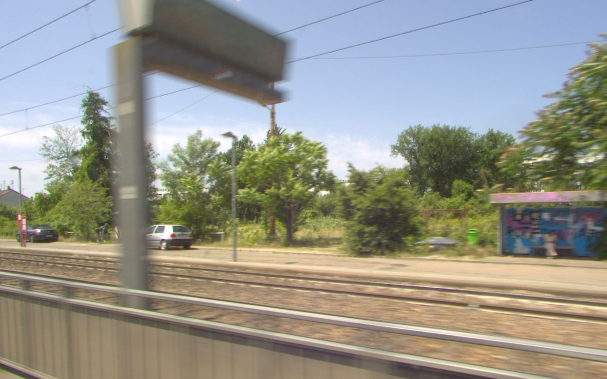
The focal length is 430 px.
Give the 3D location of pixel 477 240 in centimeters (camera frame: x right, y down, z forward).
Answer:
(722, 202, 1735)

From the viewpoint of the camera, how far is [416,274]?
11.1m

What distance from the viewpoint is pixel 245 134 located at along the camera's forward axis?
73.3 metres

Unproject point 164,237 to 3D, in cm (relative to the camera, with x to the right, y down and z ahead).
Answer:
(-788, 266, 2536)

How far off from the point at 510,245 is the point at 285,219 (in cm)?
1254

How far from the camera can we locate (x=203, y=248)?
24.9 m

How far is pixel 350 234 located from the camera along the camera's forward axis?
1945cm

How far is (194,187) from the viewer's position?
2783 cm

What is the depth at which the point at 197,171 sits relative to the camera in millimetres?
29632

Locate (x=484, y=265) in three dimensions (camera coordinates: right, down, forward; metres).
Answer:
(6.48, 2.63, 14.92)

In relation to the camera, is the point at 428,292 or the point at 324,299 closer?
the point at 324,299

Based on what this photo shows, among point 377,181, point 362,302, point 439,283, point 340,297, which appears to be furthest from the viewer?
point 377,181

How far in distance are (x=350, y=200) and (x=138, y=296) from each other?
17.5 meters

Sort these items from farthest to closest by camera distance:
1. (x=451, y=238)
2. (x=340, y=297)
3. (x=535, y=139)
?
(x=451, y=238) → (x=535, y=139) → (x=340, y=297)

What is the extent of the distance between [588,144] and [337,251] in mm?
11409

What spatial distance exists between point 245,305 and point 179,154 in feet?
76.3

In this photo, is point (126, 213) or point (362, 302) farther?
point (362, 302)

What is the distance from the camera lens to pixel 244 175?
995 inches

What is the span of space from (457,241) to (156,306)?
42.4 ft

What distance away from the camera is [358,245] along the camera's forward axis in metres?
19.2

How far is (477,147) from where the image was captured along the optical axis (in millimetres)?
62666

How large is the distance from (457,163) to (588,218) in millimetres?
48775
